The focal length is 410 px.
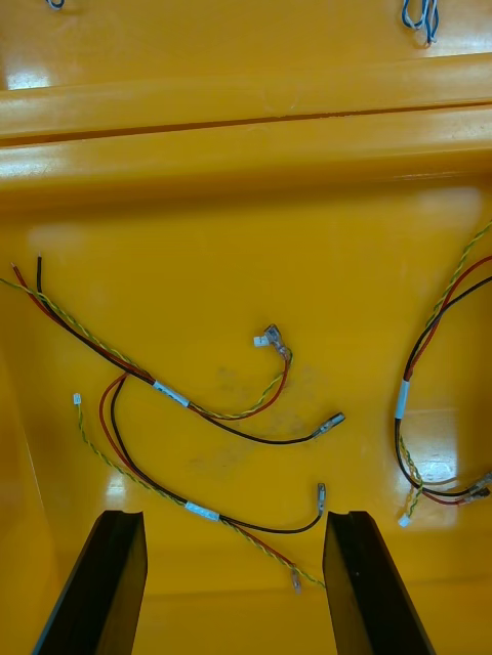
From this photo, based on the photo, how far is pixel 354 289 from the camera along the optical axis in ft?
0.726

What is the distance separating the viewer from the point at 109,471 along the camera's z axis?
0.254 m

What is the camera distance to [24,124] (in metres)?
0.141

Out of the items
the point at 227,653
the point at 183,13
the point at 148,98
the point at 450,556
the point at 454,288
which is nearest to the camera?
the point at 148,98

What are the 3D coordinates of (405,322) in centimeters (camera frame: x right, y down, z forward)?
(9.4, -0.2, 22.7)

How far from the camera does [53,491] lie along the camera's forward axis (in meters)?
0.258

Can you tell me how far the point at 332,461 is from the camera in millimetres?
251

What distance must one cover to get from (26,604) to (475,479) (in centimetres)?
29.2

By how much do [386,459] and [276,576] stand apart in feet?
0.376

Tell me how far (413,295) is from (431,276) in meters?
0.013

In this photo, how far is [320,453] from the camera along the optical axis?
0.250 metres

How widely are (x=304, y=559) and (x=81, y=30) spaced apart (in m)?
0.331

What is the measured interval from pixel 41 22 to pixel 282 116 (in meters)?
0.135

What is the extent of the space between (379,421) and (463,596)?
0.149m

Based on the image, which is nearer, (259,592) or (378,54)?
(378,54)

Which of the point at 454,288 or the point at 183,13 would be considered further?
the point at 454,288

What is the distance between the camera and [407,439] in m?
0.247

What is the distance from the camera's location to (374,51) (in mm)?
190

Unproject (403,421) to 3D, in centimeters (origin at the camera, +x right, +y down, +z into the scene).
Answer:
(10.0, 5.7, 24.4)

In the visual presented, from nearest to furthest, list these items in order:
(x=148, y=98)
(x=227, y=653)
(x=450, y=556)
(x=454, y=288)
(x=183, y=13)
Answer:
(x=148, y=98), (x=183, y=13), (x=454, y=288), (x=227, y=653), (x=450, y=556)

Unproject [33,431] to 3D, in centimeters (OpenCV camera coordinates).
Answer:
(-12.5, 6.4, 24.6)

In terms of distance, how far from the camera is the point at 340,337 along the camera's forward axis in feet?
0.751

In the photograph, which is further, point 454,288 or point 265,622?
point 265,622
